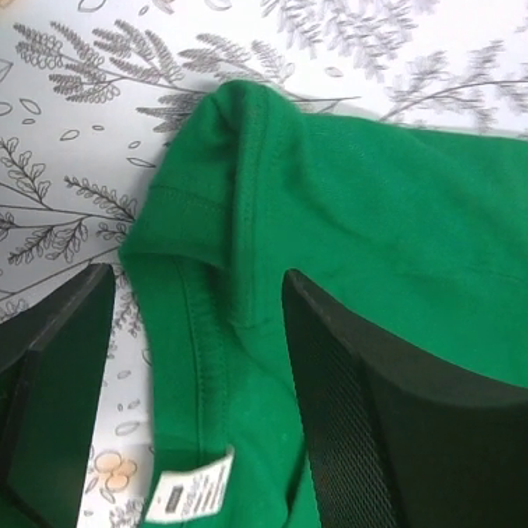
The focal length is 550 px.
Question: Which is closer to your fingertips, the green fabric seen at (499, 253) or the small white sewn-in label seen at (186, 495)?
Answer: small white sewn-in label

